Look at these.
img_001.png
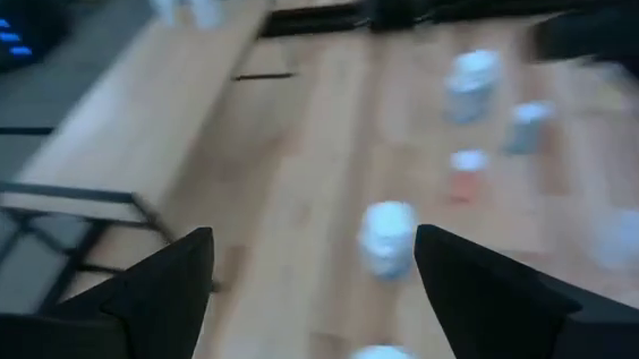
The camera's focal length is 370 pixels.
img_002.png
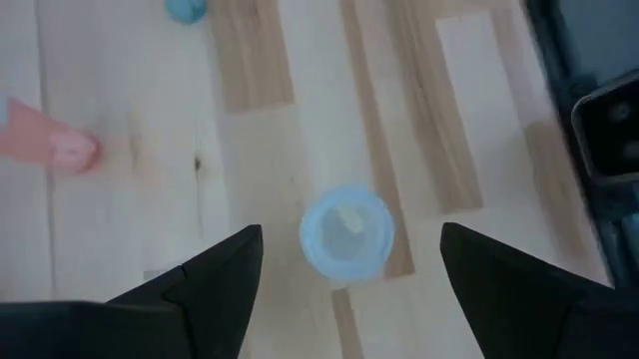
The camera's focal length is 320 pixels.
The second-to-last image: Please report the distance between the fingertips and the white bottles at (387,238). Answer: 9.3 in.
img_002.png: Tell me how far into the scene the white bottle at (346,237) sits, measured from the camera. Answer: 4.3 in.
